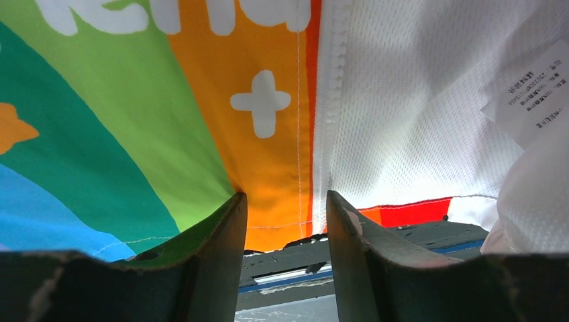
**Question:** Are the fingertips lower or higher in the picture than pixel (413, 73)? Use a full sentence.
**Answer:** In the picture, the fingertips appear lower than pixel (413, 73).

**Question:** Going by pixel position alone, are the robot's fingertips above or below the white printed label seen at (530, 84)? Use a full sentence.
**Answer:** The robot's fingertips appear below the white printed label seen at (530, 84) in the camera image.

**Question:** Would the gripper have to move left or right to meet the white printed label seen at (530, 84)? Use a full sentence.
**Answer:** To center on the white printed label seen at (530, 84), the arm must translate right.

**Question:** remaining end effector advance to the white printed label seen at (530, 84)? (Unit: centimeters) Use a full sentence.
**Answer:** The gripper's remaining advance to be level with the white printed label seen at (530, 84) is 1 centimeter.

